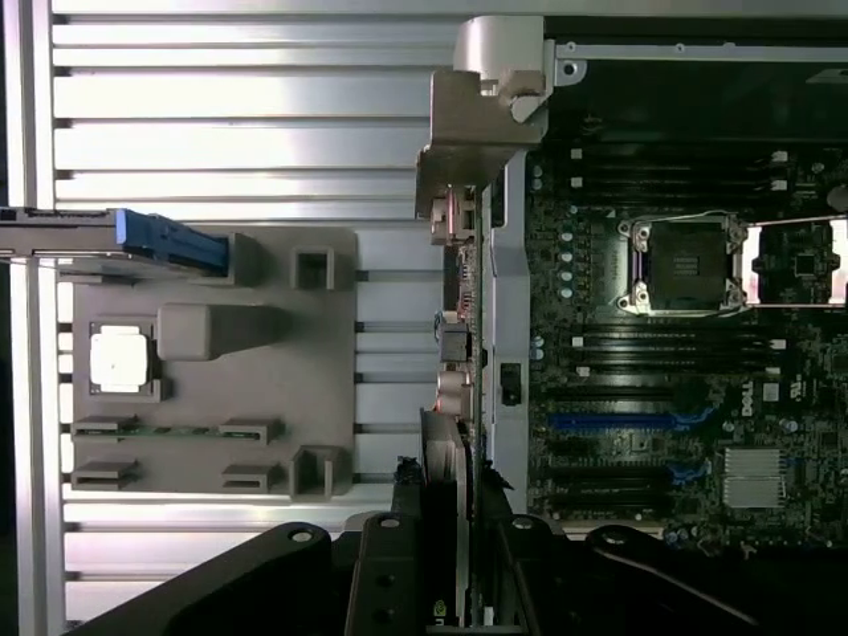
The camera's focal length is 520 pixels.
Measured across, the CPU socket comes to 0.081 m.
From the lens, the CPU socket is about 0.385 m away.
